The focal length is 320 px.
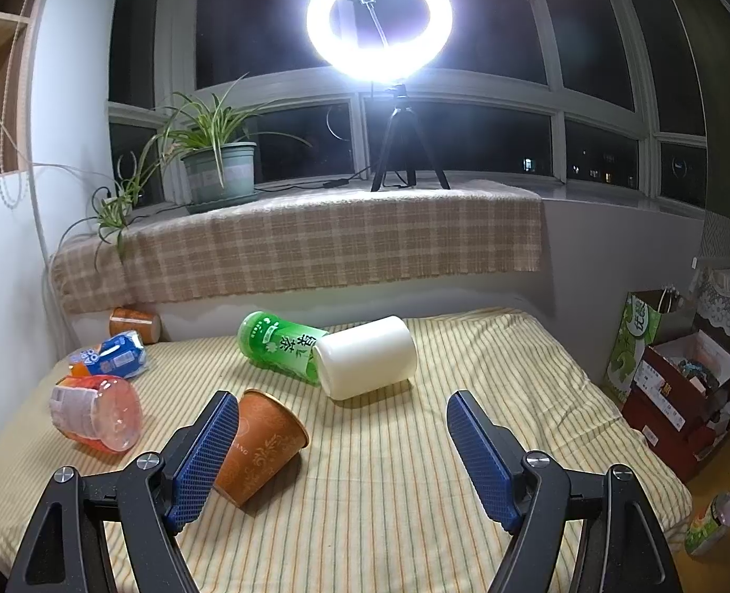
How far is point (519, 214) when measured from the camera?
0.468 meters

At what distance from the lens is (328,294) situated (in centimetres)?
49.9

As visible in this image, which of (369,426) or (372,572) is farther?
(369,426)

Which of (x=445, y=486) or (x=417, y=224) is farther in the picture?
(x=417, y=224)

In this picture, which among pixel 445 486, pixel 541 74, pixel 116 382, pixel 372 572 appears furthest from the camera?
pixel 541 74

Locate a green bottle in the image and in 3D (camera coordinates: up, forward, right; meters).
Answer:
(284, 345), at (-0.057, 0.361, -0.092)

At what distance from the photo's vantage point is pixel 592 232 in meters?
0.492

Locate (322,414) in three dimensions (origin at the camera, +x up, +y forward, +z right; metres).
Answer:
(-0.122, 0.319, -0.043)

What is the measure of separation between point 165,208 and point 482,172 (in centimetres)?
122.7

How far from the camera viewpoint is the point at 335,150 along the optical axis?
1124 mm

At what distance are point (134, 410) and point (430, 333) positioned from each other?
0.392m

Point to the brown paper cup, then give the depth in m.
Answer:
(263, 451), 0.216 m

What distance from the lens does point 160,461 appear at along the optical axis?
0.214 ft

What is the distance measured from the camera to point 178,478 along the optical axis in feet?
0.204

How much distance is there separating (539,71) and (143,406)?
1.714 meters

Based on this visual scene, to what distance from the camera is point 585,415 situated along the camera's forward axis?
0.267 metres

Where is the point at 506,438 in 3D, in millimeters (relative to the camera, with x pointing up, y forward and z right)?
(-41, 83, 42)

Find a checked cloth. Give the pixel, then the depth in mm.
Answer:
(329, 243), 466 mm

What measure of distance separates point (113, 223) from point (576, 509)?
585 mm

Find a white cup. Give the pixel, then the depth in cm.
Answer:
(368, 356), 31.9 cm

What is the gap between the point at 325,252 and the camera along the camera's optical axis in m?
0.469
